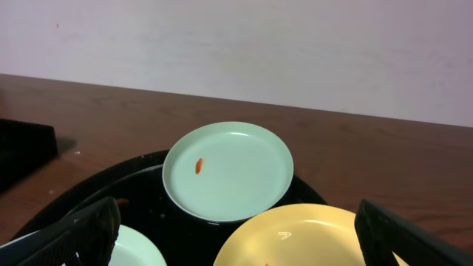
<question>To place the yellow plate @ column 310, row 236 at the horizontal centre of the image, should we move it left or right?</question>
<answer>Left</answer>
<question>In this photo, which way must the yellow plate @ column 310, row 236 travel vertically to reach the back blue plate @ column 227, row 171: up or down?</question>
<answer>Up</answer>
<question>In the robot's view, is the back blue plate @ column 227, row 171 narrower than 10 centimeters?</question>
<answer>No</answer>
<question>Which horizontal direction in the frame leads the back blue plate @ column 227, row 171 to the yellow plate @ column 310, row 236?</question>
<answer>Right</answer>
